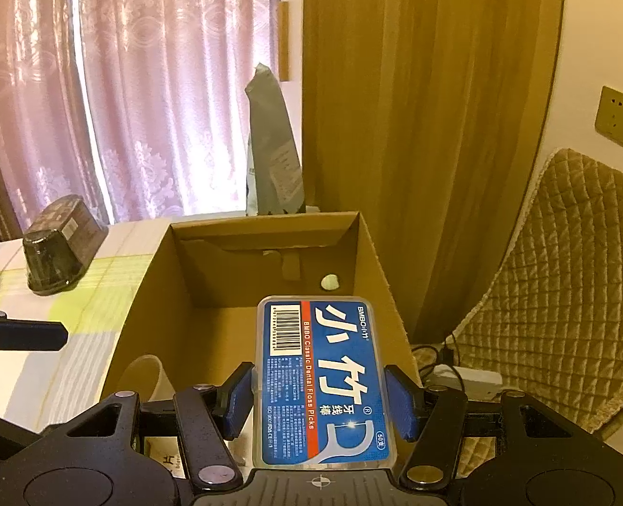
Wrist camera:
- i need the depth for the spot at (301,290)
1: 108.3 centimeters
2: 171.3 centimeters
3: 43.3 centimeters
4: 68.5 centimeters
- 3
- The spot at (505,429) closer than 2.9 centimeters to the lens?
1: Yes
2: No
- 2
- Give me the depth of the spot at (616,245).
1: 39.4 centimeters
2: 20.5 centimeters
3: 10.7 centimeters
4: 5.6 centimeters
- 1
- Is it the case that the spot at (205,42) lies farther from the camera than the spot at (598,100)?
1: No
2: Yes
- 2
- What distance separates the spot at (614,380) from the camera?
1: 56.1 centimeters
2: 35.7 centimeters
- 2
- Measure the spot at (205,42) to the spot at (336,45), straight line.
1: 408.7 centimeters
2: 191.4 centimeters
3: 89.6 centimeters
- 3
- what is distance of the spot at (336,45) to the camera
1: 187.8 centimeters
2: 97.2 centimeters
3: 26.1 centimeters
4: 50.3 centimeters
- 4
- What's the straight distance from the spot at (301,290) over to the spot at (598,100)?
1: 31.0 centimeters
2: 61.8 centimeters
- 2
